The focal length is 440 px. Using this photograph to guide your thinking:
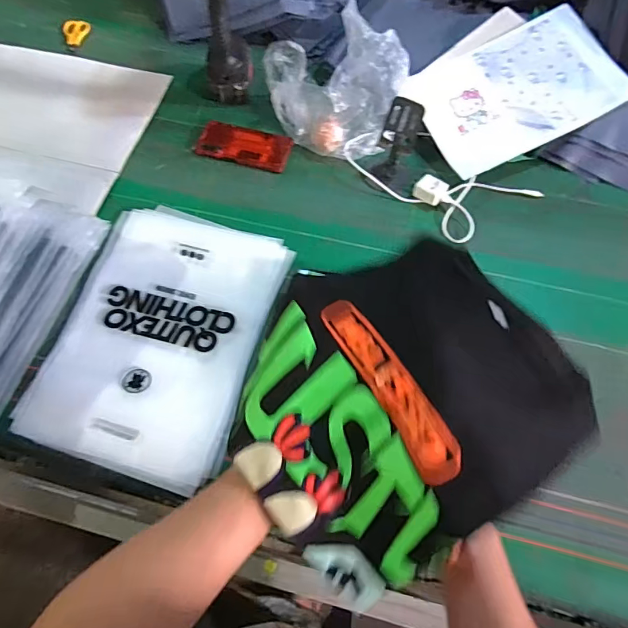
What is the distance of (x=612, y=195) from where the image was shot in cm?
78.2

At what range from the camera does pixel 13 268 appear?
0.578 m

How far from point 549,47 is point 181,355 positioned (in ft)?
2.747

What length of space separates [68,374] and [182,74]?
2.064 ft

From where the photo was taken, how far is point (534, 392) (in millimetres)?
330

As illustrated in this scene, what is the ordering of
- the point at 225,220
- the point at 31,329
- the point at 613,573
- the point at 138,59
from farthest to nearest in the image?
1. the point at 138,59
2. the point at 225,220
3. the point at 31,329
4. the point at 613,573

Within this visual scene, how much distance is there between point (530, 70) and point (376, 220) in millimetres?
411

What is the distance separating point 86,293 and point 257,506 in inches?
18.30

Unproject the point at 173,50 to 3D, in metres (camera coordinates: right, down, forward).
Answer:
(-0.309, -0.578, 0.937)

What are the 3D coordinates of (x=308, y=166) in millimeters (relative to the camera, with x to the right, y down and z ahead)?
(-11, -266, 786)

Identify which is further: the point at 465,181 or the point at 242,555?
the point at 465,181

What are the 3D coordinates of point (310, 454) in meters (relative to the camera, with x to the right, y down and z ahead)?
(-0.003, 0.105, 0.338)

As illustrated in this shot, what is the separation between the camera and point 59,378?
1.963 feet

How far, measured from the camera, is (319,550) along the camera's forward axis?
34.5 cm

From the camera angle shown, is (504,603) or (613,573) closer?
(504,603)

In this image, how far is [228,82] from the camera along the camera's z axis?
2.644ft

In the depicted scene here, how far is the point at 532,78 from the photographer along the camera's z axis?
79.2 cm

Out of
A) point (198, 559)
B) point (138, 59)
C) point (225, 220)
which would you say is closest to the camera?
point (198, 559)

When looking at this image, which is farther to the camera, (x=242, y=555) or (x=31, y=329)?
(x=31, y=329)

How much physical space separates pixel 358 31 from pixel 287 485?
66.2 centimetres

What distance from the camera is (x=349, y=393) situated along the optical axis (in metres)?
0.334

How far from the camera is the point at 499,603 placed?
0.395m

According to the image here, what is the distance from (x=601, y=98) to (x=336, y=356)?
75.3 centimetres
